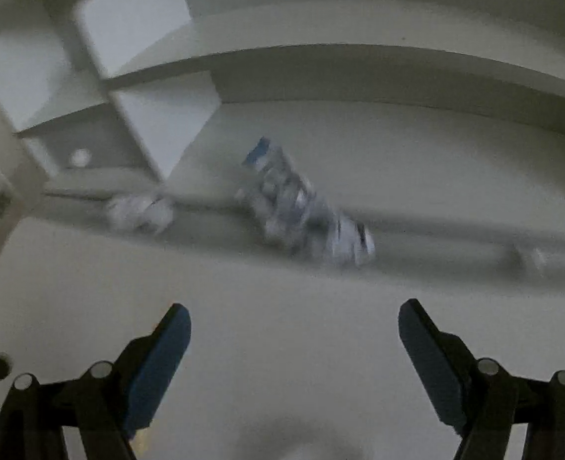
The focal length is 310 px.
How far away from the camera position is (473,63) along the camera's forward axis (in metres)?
0.109

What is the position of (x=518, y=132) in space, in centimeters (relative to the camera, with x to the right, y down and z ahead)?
(24.7, -10.2, 23.6)

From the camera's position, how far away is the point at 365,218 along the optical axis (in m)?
0.212

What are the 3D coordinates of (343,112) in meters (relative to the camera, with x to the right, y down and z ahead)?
(0.062, -0.121, 0.294)

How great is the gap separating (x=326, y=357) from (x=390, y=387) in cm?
4.1

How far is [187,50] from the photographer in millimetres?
168

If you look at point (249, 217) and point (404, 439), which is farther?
point (249, 217)

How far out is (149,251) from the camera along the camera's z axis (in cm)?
23.5

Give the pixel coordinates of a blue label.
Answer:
(258,152)

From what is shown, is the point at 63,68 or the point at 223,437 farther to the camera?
the point at 63,68

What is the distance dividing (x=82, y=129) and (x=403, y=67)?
0.331 metres

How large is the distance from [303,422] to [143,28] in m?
0.345

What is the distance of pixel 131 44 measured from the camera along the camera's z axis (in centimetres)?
22.0

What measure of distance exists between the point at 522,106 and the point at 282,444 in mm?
369

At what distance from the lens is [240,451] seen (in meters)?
0.138

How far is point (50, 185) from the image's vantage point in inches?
13.39

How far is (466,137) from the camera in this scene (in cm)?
24.3
